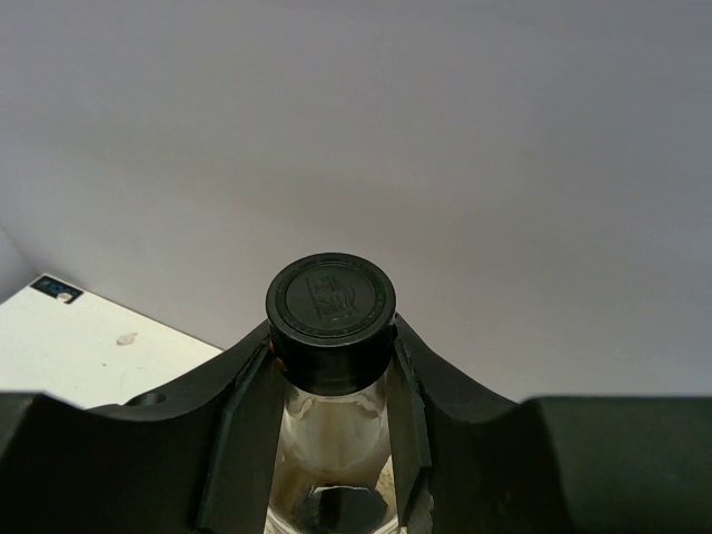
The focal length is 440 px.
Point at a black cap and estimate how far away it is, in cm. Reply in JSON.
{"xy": [332, 300], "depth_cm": 10.7}
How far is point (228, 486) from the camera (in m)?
0.078
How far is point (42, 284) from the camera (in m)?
0.812
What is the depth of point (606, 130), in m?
0.267
